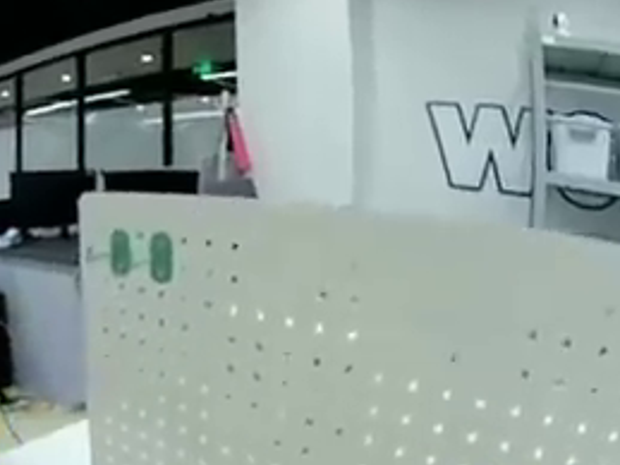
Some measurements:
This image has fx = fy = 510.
Q1. Compute the norm of the vector from the spot at pixel x=310, y=25 to the spot at pixel x=393, y=411. Give it in m. A rough figure will do.
A1. about 2.6 m

Q2. depth from camera for the plate @ x=487, y=430
Give it in m. A rough figure will do.
A2. about 0.3 m

Q3. If I'm looking through this camera, how far away is the spot at pixel x=393, y=411 in m? A rough figure will do.
A3. about 0.3 m

Q4. The spot at pixel x=61, y=312 — depth in m? A rough figure will do.
A4. about 2.1 m

